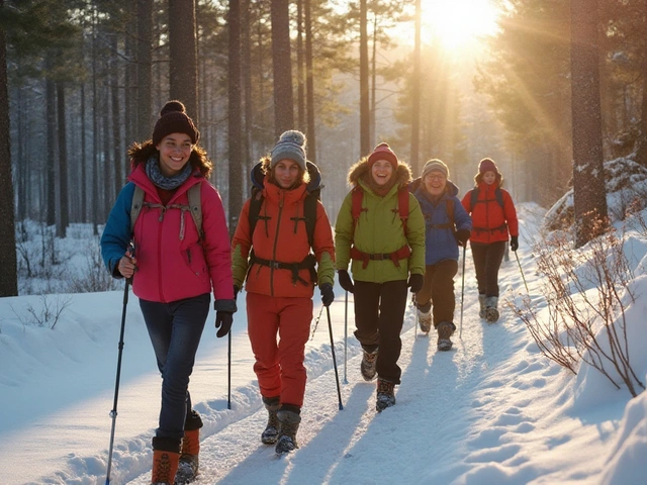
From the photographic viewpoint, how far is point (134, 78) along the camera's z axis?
27.3m

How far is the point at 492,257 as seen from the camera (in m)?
9.55

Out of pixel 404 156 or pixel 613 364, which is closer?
pixel 613 364

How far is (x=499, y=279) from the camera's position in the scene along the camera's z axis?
45.2ft

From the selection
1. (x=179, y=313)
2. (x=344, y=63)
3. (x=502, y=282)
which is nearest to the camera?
(x=179, y=313)

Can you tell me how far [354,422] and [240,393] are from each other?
1284mm

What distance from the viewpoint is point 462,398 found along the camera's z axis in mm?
5457

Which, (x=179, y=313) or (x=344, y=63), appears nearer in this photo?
(x=179, y=313)

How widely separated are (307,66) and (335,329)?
14160 mm

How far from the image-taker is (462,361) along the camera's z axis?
7070 mm

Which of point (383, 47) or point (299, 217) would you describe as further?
point (383, 47)

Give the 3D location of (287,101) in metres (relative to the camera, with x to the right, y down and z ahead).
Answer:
(-0.82, -3.23, 13.78)

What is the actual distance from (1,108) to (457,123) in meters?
39.4

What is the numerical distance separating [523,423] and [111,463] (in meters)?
2.84

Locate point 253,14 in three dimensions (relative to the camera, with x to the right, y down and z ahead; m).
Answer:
(-2.80, -9.09, 23.97)

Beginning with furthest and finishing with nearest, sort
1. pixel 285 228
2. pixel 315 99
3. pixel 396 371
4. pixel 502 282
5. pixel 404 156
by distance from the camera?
pixel 404 156
pixel 315 99
pixel 502 282
pixel 396 371
pixel 285 228

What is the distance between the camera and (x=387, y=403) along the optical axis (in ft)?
18.4

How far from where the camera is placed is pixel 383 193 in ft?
19.1

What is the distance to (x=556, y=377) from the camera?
5090 millimetres

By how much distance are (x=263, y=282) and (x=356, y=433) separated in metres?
1.47

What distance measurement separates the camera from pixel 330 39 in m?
23.5

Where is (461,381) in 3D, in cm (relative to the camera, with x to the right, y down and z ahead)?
(141, 142, 615)

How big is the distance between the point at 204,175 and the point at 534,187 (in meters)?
59.0
